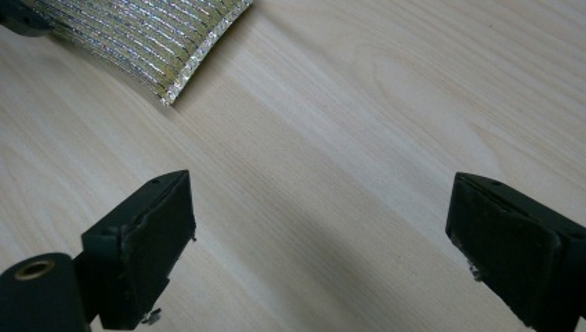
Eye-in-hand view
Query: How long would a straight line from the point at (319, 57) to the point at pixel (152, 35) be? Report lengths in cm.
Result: I get 10.8 cm.
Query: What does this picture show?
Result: A gripper's two black jaws are over a pale wood-grain surface, with a shiny, ridged, gold-and-silver item near the top left.
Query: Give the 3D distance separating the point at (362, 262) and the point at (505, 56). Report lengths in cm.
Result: Roughly 15.5 cm in a straight line.
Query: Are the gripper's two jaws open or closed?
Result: Open
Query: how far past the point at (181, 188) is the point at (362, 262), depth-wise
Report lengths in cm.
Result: My estimate is 6.5 cm.
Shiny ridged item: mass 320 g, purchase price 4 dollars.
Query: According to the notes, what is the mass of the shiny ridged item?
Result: 320 g
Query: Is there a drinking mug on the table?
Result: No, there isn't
